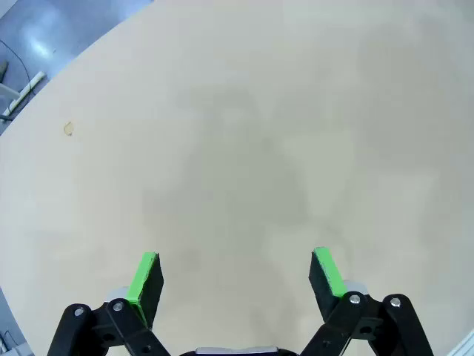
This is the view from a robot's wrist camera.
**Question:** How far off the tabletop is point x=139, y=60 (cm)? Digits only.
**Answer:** 0.0

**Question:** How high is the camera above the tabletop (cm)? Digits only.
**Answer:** 25.5

